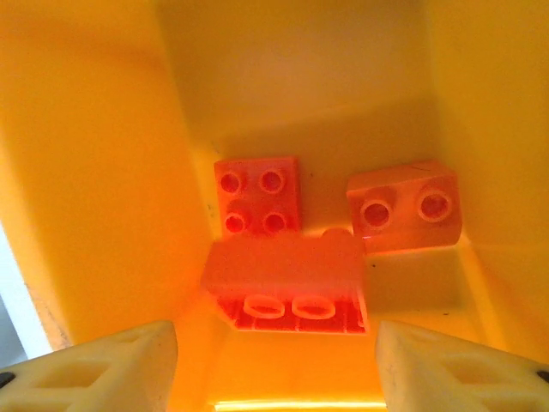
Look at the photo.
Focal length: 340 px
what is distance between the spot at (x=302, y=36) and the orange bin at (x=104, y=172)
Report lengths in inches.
~3.2 in
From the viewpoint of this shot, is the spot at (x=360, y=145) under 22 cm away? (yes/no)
Yes
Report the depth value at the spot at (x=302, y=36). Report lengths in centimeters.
Estimated at 12.0 cm.
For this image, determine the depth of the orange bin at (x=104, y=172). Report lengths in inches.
Roughly 3.7 in.
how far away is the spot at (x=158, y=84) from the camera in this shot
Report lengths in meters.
Estimated at 0.124 m.
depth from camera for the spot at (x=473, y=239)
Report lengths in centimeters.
It's 12.0 cm away.
